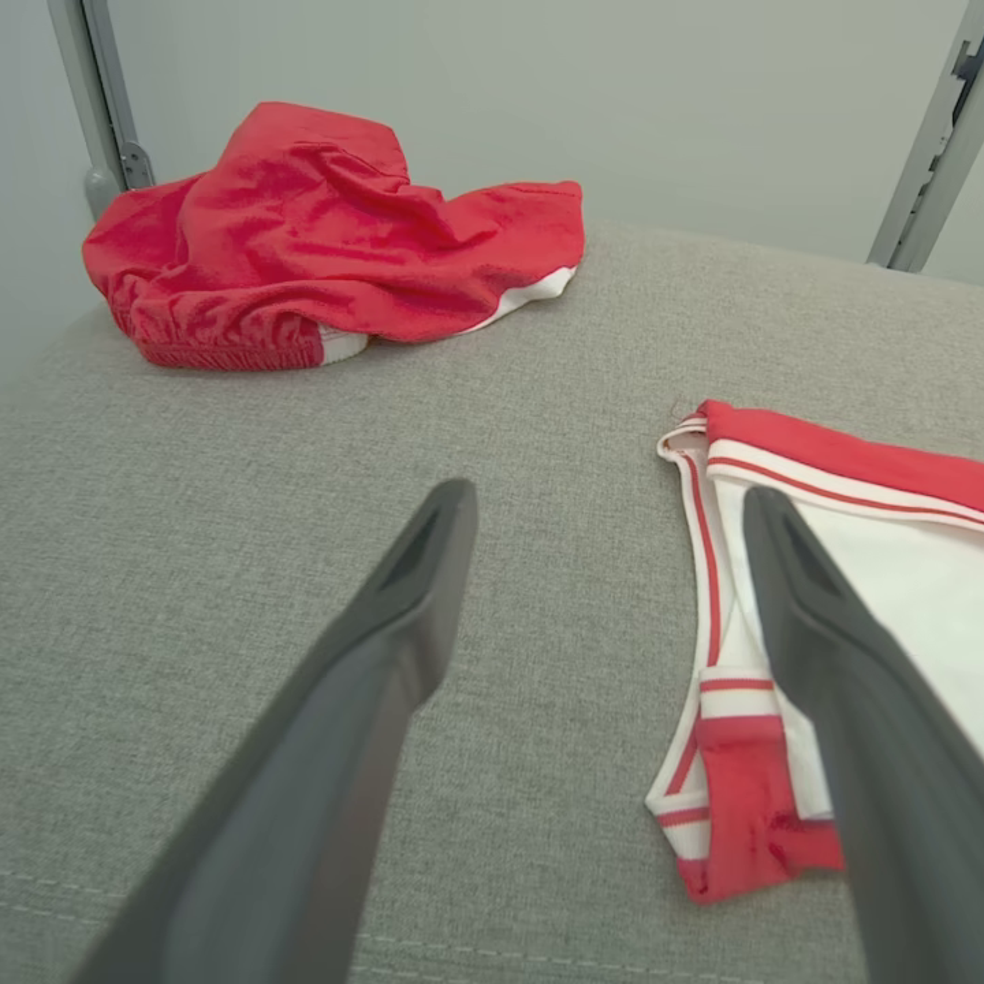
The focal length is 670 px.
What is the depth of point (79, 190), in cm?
71.8
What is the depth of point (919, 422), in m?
0.33
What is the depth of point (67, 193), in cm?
69.9
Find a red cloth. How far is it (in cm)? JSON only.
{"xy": [289, 243], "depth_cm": 30.9}
